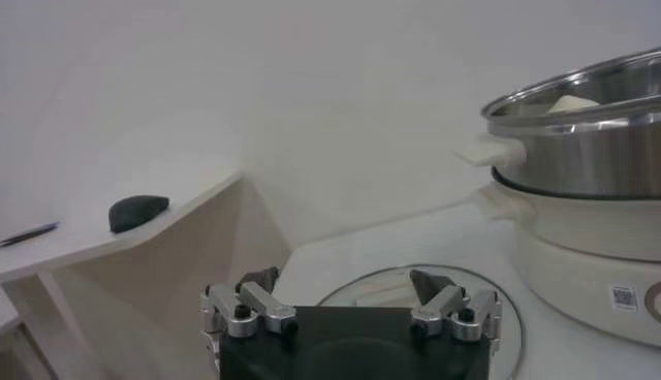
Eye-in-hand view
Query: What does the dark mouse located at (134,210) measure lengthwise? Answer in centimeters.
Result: 9.1 cm
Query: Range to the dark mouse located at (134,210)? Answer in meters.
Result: 0.514 m
